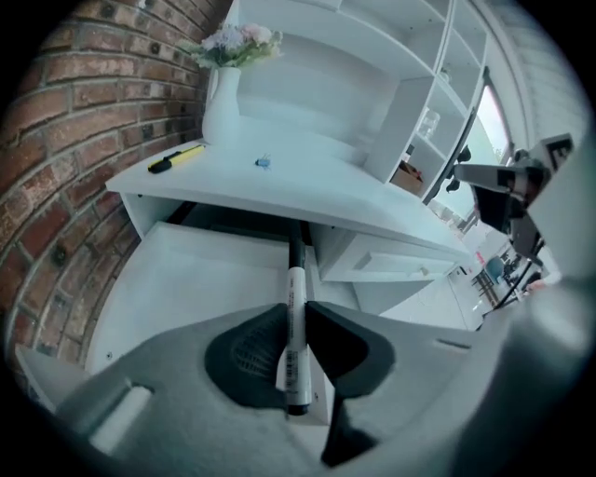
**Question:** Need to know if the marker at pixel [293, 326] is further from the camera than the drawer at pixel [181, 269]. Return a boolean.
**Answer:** False

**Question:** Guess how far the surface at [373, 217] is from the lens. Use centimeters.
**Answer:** 21 cm.

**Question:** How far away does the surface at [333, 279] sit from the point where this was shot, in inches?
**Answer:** 11 in.

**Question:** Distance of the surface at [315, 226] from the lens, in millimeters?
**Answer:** 350 mm.

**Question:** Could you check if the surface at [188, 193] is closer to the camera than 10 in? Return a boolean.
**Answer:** True

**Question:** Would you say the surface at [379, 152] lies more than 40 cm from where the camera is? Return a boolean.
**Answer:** True

